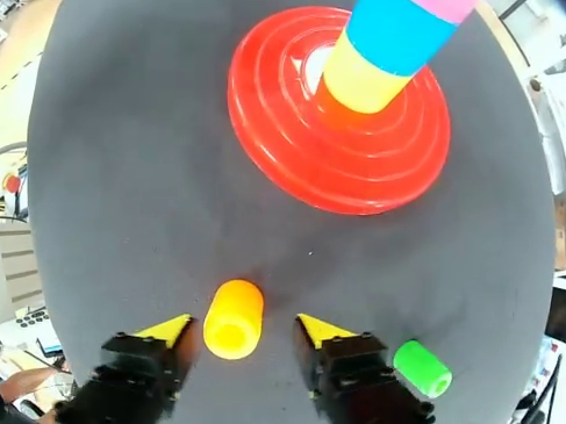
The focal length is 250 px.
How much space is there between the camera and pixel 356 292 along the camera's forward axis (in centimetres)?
16.1

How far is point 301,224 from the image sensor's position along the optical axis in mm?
158

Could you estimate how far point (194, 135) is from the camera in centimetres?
15.4

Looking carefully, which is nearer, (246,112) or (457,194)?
(246,112)

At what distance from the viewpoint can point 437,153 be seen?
0.148 metres

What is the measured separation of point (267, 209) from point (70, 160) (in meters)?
0.170

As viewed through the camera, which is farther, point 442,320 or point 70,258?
point 442,320

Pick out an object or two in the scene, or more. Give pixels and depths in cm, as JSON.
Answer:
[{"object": "orange cylinder", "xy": [235, 321], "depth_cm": 9.9}, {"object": "green cylinder", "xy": [422, 368], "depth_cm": 12.9}]

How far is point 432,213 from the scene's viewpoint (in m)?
0.170

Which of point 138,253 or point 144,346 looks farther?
point 138,253

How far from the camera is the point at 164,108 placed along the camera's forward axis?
0.153m

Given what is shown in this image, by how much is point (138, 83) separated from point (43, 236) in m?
0.158

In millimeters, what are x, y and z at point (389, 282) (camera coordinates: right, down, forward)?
(80, 50, 164)

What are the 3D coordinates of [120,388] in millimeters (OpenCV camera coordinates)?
(-48, 54, 48)

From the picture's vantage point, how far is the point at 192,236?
151mm

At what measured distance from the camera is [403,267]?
0.165 m

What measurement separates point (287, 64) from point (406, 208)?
0.423ft

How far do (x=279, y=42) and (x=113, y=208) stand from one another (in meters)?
0.166
